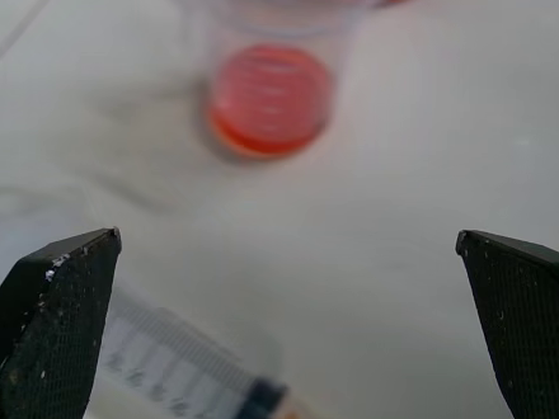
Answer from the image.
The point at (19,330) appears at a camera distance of 60 mm.
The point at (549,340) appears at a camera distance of 76 mm.
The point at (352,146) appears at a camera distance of 254 mm.
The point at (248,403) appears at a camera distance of 182 mm.
